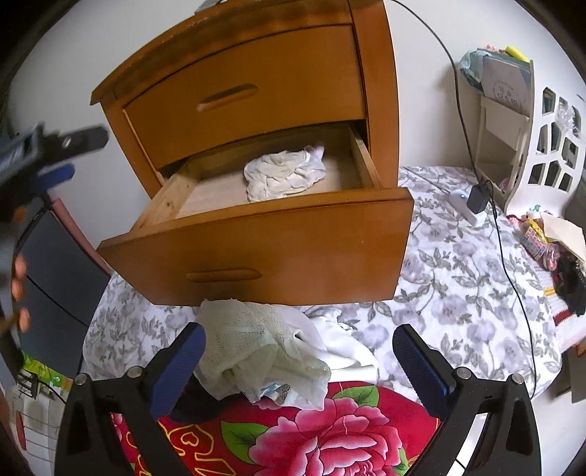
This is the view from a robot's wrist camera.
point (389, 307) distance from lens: 366mm
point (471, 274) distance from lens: 356mm
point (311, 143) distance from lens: 405mm
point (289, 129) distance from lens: 388mm
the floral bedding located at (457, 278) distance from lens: 362mm
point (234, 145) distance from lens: 417mm
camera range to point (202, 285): 257mm
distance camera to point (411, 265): 408mm
